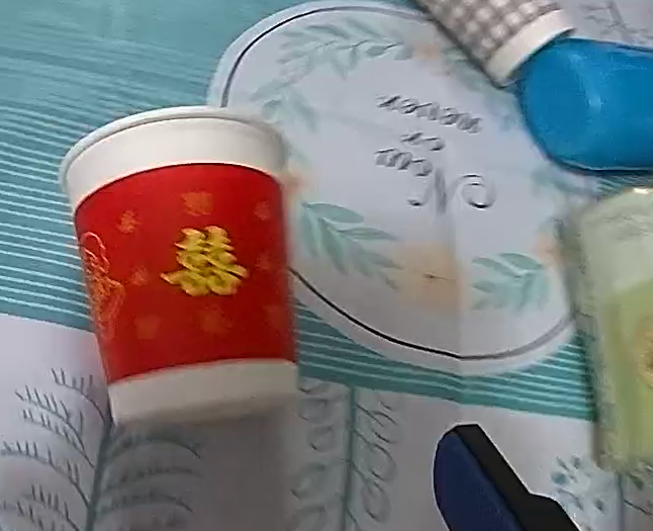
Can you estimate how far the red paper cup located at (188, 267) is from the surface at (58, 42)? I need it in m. 0.157
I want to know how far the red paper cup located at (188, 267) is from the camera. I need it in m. 0.150
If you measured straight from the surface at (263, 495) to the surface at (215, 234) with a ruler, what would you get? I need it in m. 0.087
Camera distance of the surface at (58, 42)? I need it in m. 0.241
